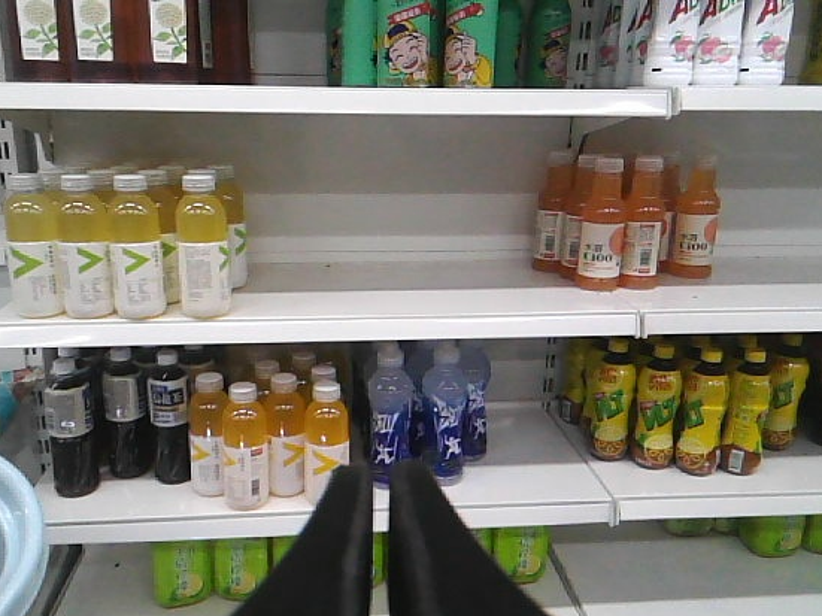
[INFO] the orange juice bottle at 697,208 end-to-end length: 192 mm
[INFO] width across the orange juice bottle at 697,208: 64 mm
